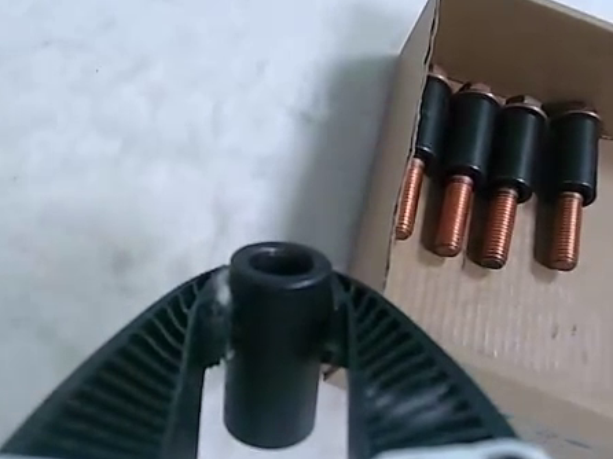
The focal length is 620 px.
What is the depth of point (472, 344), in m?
0.212
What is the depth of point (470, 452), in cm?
7.8
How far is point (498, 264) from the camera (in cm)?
22.6
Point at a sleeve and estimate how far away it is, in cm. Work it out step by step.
Pixel: (274, 371)
Edges: (228, 344), (324, 346)
Span in the image = sqrt((324 - 228)^2 + (346 - 344)^2) = 96 px
Actual span ≈ 2.0 cm
Depth = focal length * actual span / span in the image = 620 * 2.0 / 96 = 12.9 cm
